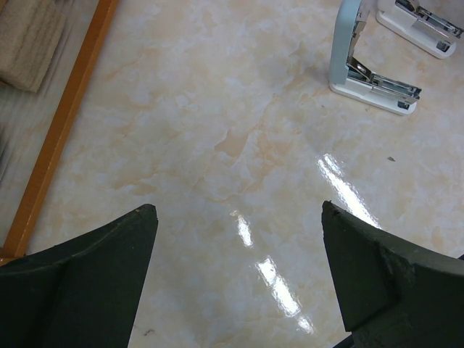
Estimate how much forward motion is left before the fingertips draw even with the white stapler seen at x=428, y=30. I need it in centimeters. Answer in JSON. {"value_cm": 27.5}
Lateral offset direction of the white stapler seen at x=428, y=30 relative to the TCP: left or right? Answer in JSON. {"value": "right"}
